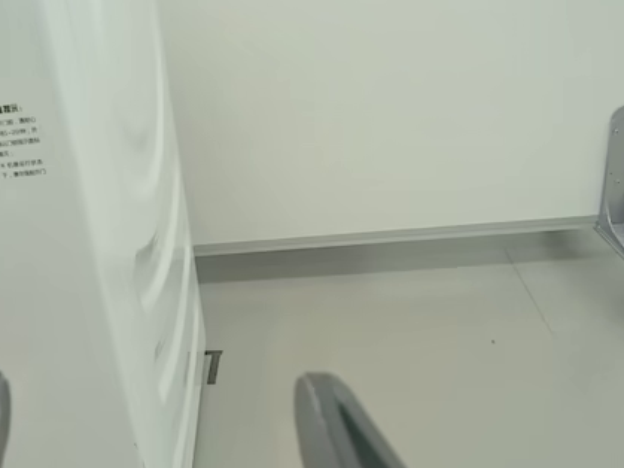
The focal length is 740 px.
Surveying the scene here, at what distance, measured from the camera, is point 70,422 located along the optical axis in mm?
489

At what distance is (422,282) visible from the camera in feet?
3.521

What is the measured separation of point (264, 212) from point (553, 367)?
42.9 cm

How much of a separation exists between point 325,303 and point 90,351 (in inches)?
24.15

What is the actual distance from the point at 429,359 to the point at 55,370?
521 mm

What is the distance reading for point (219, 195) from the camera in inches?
41.47

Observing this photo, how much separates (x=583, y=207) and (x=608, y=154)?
7.2 centimetres

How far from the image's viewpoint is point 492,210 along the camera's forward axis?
1.082m

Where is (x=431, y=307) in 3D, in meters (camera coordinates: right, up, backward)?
(0.146, -0.096, -0.998)

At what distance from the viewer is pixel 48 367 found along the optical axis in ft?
1.547

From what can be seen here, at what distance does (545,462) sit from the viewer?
0.699 m

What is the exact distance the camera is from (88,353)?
1.536 ft

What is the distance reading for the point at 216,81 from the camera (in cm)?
99.2

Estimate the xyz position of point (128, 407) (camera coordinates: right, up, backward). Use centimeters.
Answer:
(-12.4, -11.7, -48.7)

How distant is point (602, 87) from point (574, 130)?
0.055 m

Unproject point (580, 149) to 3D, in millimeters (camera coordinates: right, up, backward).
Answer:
(320, 96, -1053)

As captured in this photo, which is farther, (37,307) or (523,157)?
(523,157)

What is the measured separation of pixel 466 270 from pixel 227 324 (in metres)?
0.327

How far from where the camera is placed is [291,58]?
3.240 ft
